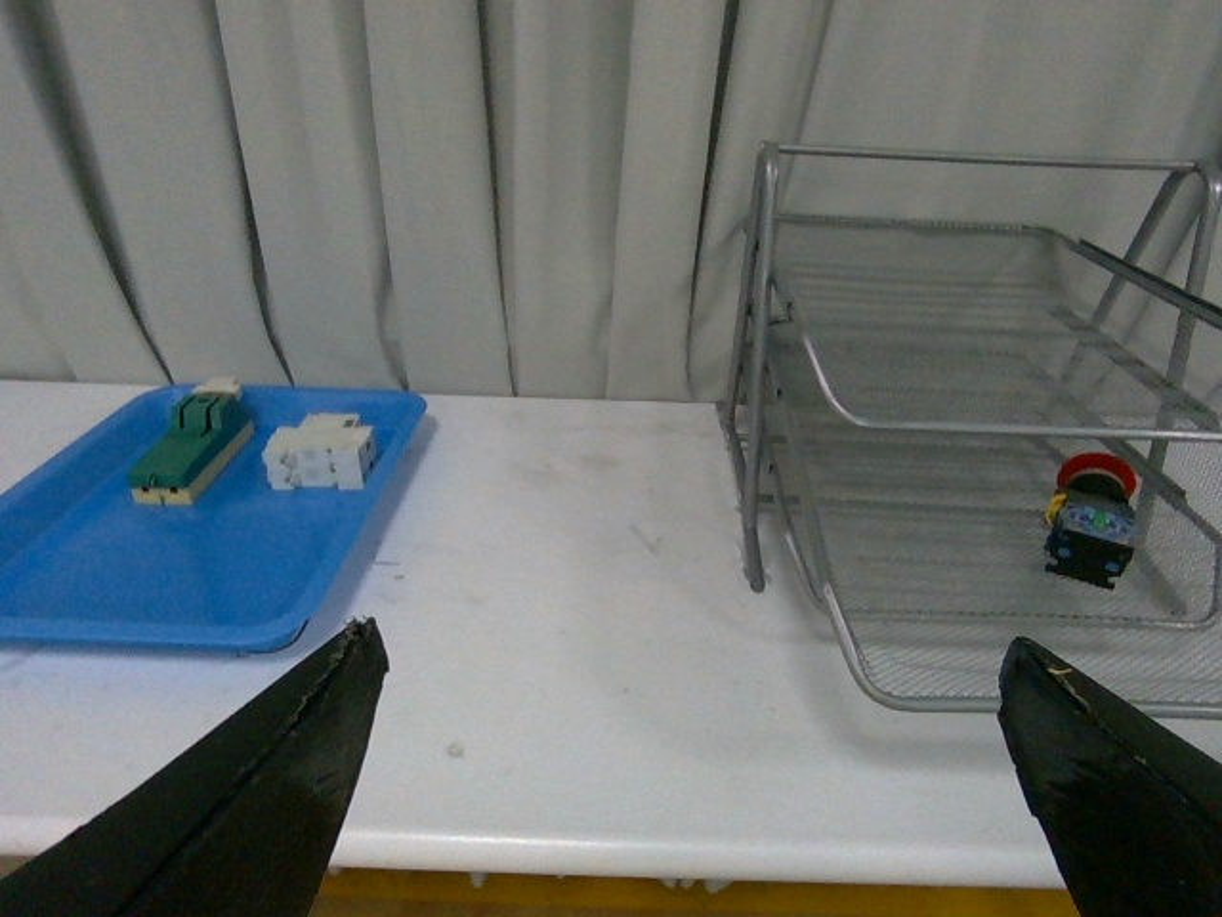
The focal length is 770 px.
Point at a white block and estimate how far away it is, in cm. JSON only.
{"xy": [317, 455], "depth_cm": 60.5}
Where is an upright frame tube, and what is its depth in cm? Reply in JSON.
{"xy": [757, 342], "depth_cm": 50.8}
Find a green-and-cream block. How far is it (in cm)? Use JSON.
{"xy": [191, 446], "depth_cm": 61.6}
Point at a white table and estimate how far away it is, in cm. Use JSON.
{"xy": [573, 554], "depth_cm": 54.3}
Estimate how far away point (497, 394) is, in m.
0.74
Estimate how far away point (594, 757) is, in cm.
39.4
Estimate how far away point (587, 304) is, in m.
0.69
